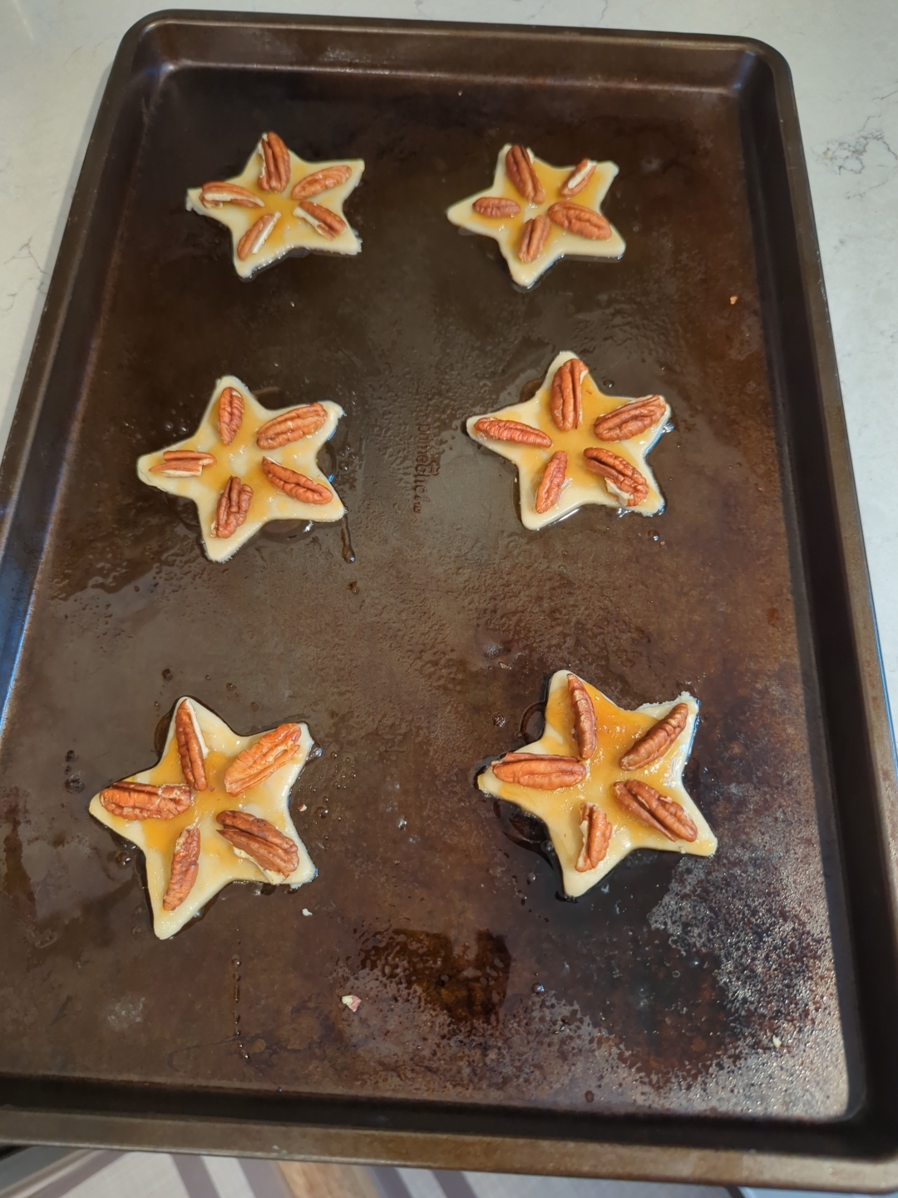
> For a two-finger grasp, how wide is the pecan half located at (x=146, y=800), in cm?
1.2 cm
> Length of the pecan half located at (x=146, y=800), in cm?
3.1 cm
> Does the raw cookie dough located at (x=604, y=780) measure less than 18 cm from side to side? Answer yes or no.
Yes
